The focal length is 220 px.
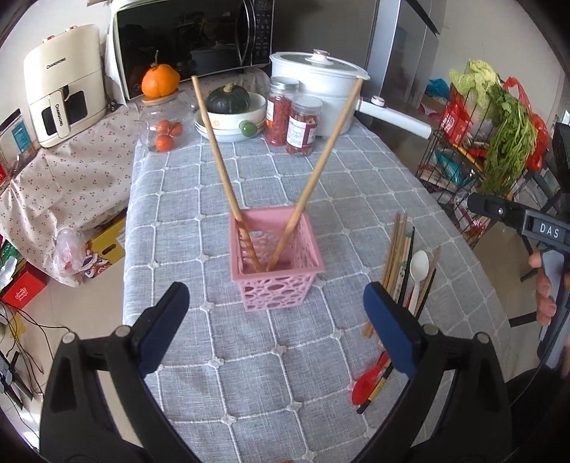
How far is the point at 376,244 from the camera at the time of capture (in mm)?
319

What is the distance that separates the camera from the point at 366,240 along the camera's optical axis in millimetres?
323

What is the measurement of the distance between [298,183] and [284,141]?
12.7cm

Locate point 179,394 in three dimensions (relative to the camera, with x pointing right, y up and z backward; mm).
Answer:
(-105, -188, -169)

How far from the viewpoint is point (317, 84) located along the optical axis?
1.231ft

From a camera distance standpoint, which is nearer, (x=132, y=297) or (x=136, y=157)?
(x=132, y=297)

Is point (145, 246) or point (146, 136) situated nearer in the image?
point (145, 246)

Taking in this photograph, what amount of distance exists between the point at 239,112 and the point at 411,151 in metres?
1.22

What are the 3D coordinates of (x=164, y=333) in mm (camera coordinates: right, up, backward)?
(-48, -47, -77)

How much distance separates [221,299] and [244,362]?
0.273ft

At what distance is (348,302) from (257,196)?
21.8 centimetres

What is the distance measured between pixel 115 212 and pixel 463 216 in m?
0.99

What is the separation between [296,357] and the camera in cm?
21.3

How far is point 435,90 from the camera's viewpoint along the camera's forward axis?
163.8 cm

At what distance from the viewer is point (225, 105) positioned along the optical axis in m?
0.41

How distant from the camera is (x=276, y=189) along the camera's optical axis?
376mm

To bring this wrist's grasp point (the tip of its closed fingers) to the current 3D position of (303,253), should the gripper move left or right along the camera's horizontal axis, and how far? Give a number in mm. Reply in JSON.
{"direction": "right", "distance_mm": 29}

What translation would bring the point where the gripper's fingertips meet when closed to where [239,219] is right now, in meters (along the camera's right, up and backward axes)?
(-0.034, 0.039, -0.078)

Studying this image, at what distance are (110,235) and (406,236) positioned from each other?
0.74 metres

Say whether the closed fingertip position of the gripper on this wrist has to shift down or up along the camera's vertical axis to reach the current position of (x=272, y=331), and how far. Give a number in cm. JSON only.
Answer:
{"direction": "down", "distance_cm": 8.9}

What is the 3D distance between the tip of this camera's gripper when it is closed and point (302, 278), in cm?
7.0

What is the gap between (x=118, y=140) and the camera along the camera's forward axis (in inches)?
17.53

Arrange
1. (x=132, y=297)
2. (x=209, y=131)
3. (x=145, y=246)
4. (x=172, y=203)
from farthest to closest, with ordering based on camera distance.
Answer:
(x=172, y=203)
(x=145, y=246)
(x=132, y=297)
(x=209, y=131)

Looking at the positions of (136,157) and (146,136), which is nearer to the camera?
(146,136)

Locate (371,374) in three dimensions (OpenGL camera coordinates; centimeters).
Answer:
(11.2, -17.5, -19.2)

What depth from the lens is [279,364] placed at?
20.5cm

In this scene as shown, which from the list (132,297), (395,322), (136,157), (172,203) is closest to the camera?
(395,322)
